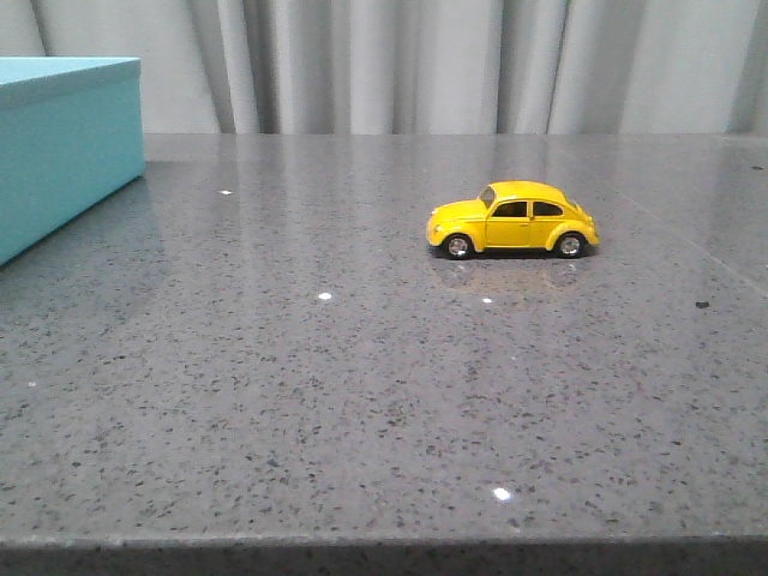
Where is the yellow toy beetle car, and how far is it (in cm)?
(519, 213), 35.4 cm
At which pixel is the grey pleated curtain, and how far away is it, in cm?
(210, 67), 78.9 cm
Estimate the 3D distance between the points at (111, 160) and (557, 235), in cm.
35.6
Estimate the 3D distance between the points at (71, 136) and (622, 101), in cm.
68.0
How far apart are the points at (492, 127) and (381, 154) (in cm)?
14.7
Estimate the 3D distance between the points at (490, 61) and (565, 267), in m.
0.443
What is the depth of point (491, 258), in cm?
36.4
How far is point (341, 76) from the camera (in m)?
0.827
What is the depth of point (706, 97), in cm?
74.9
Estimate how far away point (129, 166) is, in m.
0.511
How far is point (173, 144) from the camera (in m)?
0.756
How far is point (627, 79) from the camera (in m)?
0.787
